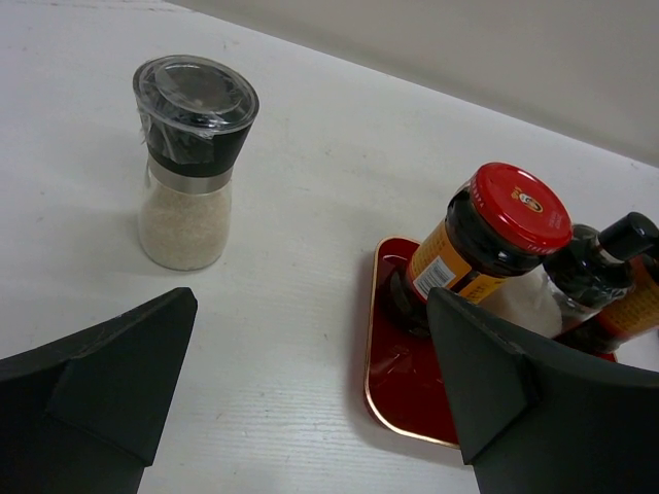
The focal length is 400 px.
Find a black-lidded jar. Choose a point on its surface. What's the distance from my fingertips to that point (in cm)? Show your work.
Where the fingertips would meet: at (309, 297), depth ≈ 14.9 cm
Black-lidded jar: at (198, 107), depth ≈ 19.5 cm
Ahead = object depth - fingertip depth = 19.5 - 14.9 = 4.6 cm
Right of the fingertips ≈ -5.6 cm
Down from the fingertips ≈ -8.8 cm
Total distance = √(ahead² + right² + down²) = √(4.6² + (-5.6)² + (-8.8)²) = 11.4 cm
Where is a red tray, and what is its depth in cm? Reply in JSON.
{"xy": [404, 385], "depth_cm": 29.0}
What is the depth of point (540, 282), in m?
0.284
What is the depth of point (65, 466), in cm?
7.7
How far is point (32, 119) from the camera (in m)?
0.322
